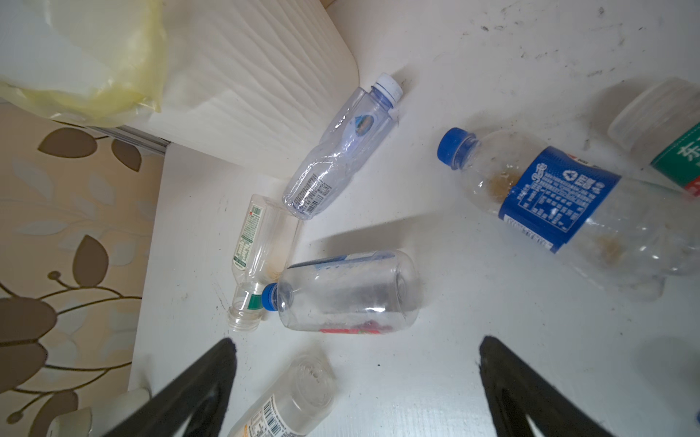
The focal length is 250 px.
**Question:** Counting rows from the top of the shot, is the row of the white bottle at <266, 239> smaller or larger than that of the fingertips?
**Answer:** smaller

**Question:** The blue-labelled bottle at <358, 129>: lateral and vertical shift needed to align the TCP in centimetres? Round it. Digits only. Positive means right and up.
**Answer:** [+0, +4]

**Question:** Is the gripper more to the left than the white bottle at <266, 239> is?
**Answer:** no

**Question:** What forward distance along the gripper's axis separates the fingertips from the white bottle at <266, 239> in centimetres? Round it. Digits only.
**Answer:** 20

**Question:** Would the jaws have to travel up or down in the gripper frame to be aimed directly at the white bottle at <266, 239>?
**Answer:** down

